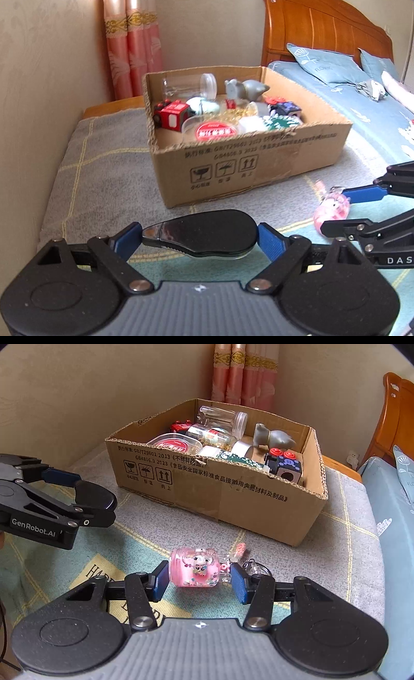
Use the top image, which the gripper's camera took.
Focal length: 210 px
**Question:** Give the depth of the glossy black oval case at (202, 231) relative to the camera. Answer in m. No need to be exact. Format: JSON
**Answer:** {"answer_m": 0.13}

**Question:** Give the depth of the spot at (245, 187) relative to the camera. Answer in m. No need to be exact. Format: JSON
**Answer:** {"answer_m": 0.23}

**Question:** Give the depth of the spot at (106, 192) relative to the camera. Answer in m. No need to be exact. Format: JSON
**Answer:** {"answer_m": 0.22}

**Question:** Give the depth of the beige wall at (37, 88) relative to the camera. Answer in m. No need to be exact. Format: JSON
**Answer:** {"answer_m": 0.20}

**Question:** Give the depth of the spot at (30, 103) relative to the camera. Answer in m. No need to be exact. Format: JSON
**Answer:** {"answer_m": 0.19}

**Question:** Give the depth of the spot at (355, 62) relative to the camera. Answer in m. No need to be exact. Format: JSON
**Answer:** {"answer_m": 1.24}

